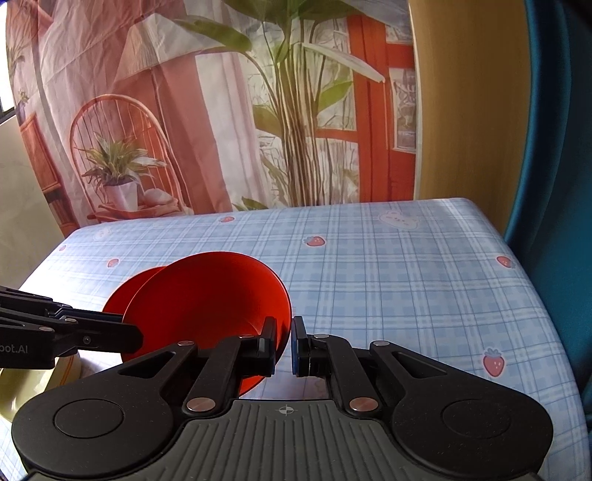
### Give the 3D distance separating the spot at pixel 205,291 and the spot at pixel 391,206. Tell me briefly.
~37.1 centimeters

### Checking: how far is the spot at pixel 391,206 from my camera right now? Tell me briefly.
Maybe 45.3 centimeters.

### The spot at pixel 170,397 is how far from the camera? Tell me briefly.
6.1 centimeters.

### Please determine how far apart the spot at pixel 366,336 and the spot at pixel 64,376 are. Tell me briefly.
Close to 33.5 centimeters.

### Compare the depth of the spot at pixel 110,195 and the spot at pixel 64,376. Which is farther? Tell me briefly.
The farther one is the spot at pixel 110,195.

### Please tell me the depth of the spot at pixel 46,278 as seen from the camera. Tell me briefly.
About 45.2 centimeters from the camera.

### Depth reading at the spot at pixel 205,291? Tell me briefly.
The camera is 20.3 centimeters from the spot at pixel 205,291.

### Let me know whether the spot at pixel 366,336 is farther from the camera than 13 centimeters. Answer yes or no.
yes

